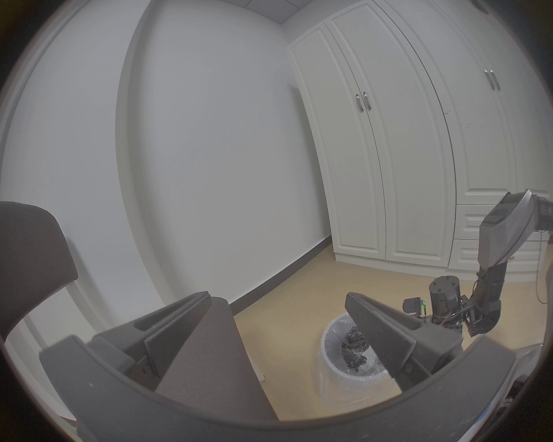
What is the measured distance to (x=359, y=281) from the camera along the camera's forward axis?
0.83 meters

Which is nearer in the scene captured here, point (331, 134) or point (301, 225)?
point (331, 134)

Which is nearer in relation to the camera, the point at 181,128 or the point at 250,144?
the point at 181,128

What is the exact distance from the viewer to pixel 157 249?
21.96 inches

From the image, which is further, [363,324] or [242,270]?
[242,270]

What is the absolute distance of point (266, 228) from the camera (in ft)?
3.13

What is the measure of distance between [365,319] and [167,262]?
2.551 ft

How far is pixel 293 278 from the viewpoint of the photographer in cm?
107.6

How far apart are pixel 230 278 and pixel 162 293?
1.406ft

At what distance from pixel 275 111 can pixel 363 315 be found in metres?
1.29

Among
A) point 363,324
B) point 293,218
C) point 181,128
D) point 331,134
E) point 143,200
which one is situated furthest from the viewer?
point 293,218

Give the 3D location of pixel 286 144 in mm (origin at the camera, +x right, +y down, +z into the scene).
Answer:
(71, -581, 1054)

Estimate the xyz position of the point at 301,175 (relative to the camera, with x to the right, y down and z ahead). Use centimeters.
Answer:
(20.1, -36.9, 117.0)

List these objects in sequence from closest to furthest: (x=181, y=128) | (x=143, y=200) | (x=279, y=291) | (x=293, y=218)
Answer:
(x=143, y=200) < (x=181, y=128) < (x=279, y=291) < (x=293, y=218)

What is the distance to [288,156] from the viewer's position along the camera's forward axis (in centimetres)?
106.8

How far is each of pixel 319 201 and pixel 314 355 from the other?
115.3 cm

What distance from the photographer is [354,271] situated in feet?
3.12

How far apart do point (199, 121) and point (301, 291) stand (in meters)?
1.17

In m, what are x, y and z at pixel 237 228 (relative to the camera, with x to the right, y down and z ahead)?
(-0.223, 0.042, 0.824)

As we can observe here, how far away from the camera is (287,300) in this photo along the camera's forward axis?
33.65 inches

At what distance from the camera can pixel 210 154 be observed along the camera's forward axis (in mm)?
709

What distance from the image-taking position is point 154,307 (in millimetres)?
333

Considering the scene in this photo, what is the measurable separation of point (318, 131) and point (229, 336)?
1122 millimetres
